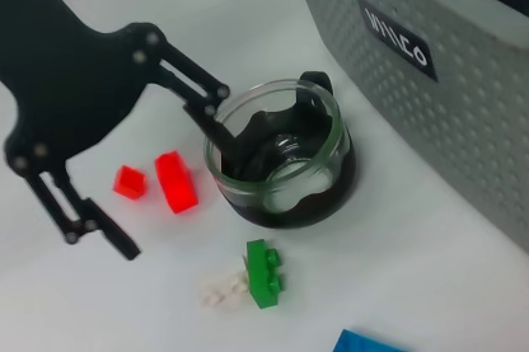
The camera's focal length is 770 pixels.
Let me know the length of the small green block. Measure in cm.
Answer: 3.4
Which of these two is further from the camera: the storage bin, the small green block?
Answer: small green block
